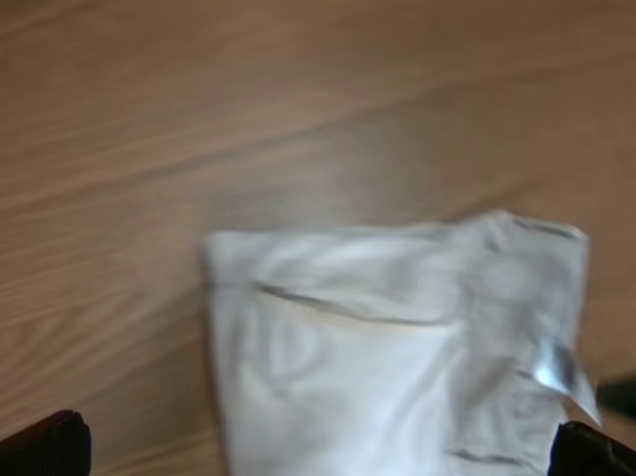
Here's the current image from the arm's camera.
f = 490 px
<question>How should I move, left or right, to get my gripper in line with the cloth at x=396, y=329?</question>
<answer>From what I can see, right.</answer>
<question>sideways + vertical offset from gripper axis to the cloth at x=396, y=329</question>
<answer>Shift 0.05 meters to the right and 0.11 meters down.</answer>
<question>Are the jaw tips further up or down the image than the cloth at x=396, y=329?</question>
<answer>The jaw tips are further down in the image.</answer>
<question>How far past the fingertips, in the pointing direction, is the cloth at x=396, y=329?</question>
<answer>The cloth at x=396, y=329: 0.22 meters.</answer>
